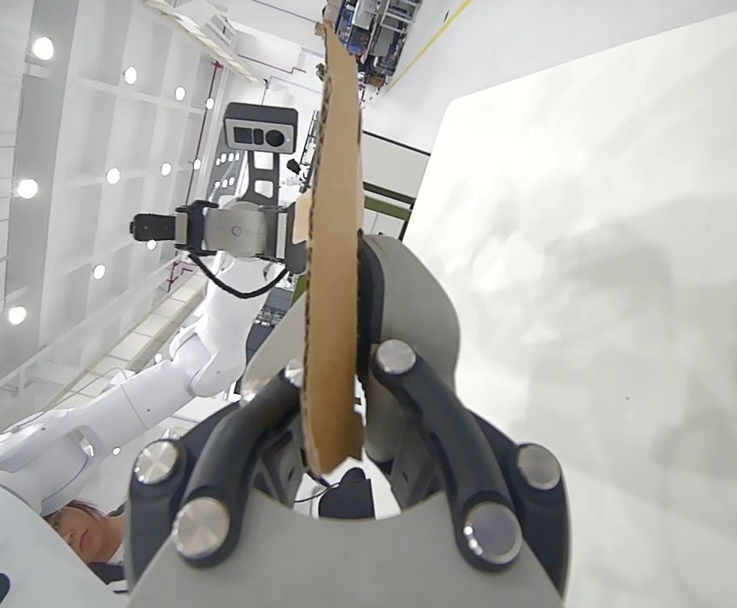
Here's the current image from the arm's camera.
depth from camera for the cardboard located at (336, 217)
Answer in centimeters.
8.6 cm
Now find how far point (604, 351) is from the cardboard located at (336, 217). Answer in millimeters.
207 mm
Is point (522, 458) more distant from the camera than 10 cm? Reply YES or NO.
NO
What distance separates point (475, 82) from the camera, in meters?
2.140 m
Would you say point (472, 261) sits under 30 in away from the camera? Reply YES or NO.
YES
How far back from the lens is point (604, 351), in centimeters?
22.5 cm
